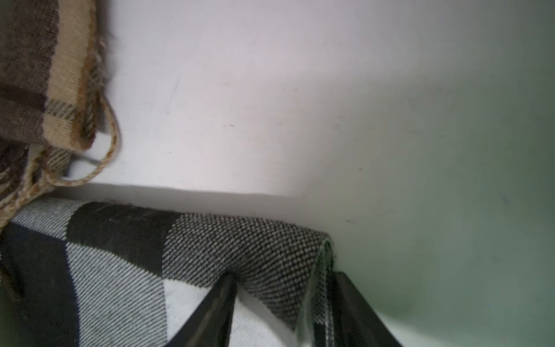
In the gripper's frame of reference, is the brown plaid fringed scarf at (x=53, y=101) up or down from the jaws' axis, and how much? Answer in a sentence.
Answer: In the tool frame, the vertical correction needed to align with the brown plaid fringed scarf at (x=53, y=101) is 0.073 meters up.
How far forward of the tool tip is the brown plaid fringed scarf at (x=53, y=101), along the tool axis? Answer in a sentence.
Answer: In the gripper's forward direction, the gap from the tips to the brown plaid fringed scarf at (x=53, y=101) measures 0.043 meters.
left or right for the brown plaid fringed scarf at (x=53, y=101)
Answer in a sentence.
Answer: With the gripper as reference, the brown plaid fringed scarf at (x=53, y=101) sits to the left.
